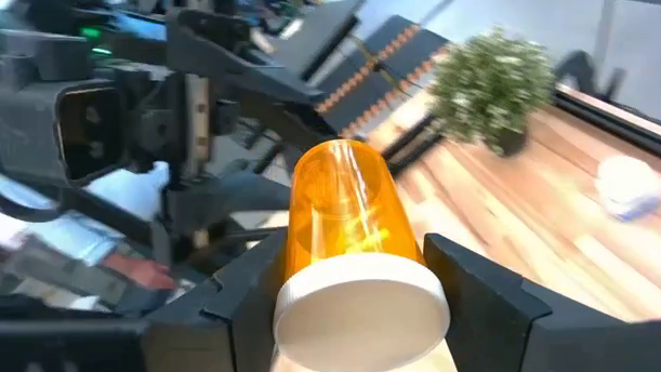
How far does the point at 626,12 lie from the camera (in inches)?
64.80

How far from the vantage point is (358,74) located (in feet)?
8.985

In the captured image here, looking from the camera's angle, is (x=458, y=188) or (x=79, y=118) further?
(x=458, y=188)

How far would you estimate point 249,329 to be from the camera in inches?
2.74

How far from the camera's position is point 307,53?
1.070 meters

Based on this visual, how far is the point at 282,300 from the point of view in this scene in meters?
0.080

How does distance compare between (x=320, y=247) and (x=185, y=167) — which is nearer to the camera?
(x=320, y=247)

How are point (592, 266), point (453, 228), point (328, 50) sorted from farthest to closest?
point (328, 50) → point (453, 228) → point (592, 266)

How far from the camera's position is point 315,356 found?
88 millimetres

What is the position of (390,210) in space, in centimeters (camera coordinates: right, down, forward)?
(1.7, 0.7, 10.3)

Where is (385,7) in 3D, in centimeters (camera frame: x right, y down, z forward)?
(51.8, -168.3, 328.8)

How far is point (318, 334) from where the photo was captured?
0.275 feet

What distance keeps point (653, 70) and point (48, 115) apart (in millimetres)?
1954

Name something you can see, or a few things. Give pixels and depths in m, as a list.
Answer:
- orange medicine bottle (345,210): 0.099 m
- white cap (355,303): 0.079 m

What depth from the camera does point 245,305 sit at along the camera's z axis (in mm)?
66

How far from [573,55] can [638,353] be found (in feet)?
2.309

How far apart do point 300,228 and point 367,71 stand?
2.727 meters

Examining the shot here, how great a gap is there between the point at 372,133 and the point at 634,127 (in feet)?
1.679
